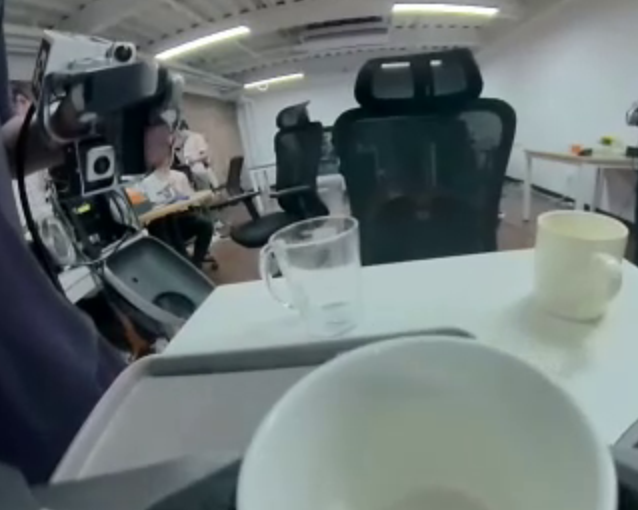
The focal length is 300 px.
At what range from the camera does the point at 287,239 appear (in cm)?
30.4

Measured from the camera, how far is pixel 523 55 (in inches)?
122.25

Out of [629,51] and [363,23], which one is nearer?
[629,51]

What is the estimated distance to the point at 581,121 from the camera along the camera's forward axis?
7.418 ft

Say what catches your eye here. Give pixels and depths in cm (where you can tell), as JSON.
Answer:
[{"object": "glass", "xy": [315, 267]}, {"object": "mug", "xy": [579, 259], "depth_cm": 18.3}]

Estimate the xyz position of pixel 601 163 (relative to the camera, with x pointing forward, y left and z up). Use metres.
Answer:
(1.484, -1.890, 0.753)

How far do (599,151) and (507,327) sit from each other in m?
2.864

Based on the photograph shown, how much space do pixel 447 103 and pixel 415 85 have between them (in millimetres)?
98

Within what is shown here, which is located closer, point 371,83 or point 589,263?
point 589,263

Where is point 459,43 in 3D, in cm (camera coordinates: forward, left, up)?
(432.9, -206.3, 374.2)

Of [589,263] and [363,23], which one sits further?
[363,23]

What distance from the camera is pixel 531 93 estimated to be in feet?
10.166

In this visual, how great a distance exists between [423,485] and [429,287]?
0.281 meters

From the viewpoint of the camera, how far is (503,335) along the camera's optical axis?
0.222 meters

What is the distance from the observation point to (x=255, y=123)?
233.58 inches

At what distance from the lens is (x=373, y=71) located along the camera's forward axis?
0.783 meters

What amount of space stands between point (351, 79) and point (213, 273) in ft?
13.135

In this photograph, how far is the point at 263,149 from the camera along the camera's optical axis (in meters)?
5.957
